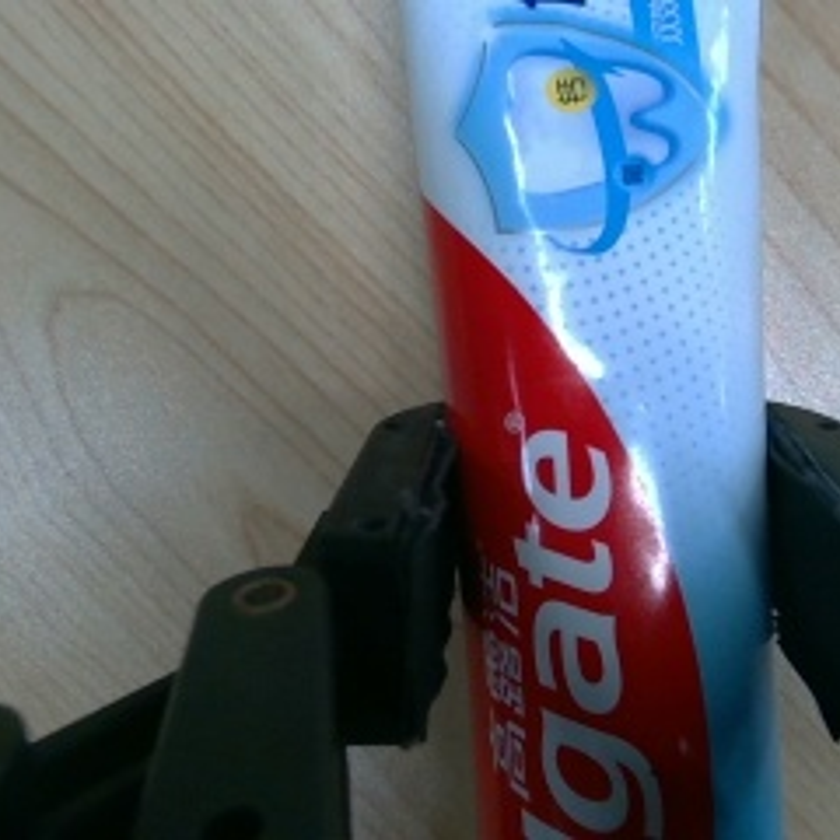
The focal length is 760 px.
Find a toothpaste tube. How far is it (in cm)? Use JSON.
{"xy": [582, 96], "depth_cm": 7.6}
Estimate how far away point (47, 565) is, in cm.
11.4
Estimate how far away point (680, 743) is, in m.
0.077
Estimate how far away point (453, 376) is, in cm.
8.4
